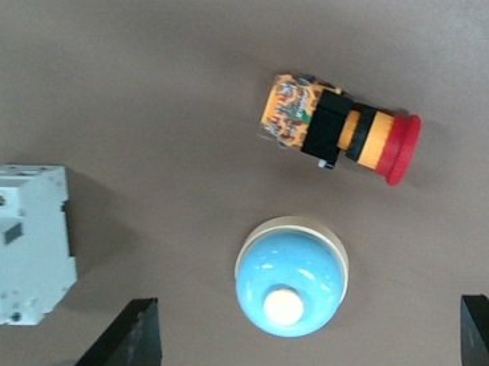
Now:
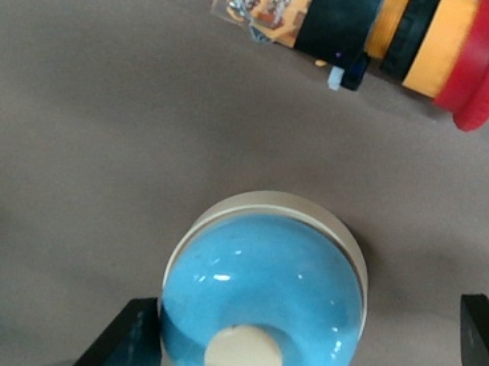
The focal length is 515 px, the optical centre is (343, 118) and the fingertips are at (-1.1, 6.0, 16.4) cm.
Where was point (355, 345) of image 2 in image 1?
[342, 297]
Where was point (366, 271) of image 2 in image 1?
[347, 257]
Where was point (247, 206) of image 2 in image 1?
[279, 226]
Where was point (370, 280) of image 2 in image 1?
[349, 262]
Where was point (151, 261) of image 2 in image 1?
[228, 257]
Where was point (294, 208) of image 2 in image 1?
[305, 226]
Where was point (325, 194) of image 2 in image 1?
[322, 217]
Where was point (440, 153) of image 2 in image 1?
[381, 194]
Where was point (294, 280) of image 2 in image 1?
[307, 265]
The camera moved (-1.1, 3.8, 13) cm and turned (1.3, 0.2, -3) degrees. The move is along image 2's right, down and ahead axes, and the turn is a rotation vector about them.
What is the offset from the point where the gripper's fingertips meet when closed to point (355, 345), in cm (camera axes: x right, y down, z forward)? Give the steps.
Same point in image 1: (342, 297)
Lens distortion: small
With the camera's turn undone = (342, 297) rotated by (-1.3, -0.2, 3) degrees = (330, 310)
Parallax in y = 310 - 345 = -35 px
Pixels from centre = 310 - 118 = 192 px
Depth = (focal length · move down - pixels from centre · move ahead) / parallax = (515 · 3.8 - 192 · 13) / (-35) = (1957 - 2496) / (-35) = -539 / (-35) = 15.4 cm
Right of the camera = (x - centre x) · depth / focal length = (355 - 343) · 15.4 / 515 = 0.4 cm
Down from the camera = (y - centre y) · depth / focal length = (345 - 118) · 15.4 / 515 = 6.8 cm
Offset = (right, down, depth) - fingertips = (0.4, 6.8, 15.4) - (-1.1, 6.0, 16.4) = (1.5, 0.8, -1.0) cm
Is that point where the fingertips would close? yes
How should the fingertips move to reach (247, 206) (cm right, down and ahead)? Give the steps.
Same point in image 1: (279, 226)
Lens distortion: small
With the camera's turn undone = (279, 226) rotated by (-1.3, -0.2, 3) degrees = (271, 235)
Parallax in y = 235 - 206 = 29 px
Pixels from centre = 235 - 118 = 117 px
Depth = (focal length · move down - pixels from centre · move ahead) / parallax = (515 · 3.8 - 117 · 13) / 29 = (1957 - 1521) / 29 = 436 / 29 = 15.0 cm
Right of the camera = (x - centre x) · depth / focal length = (247 - 343) · 15.0 / 515 = -2.8 cm
Down from the camera = (y - centre y) · depth / focal length = (206 - 118) · 15.0 / 515 = 2.6 cm
Offset = (right, down, depth) - fingertips = (-2.8, 2.6, 15.0) - (-1.1, 6.0, 16.4) = (-1.7, -3.4, -1.4) cm
Is that point where the fingertips would close? no
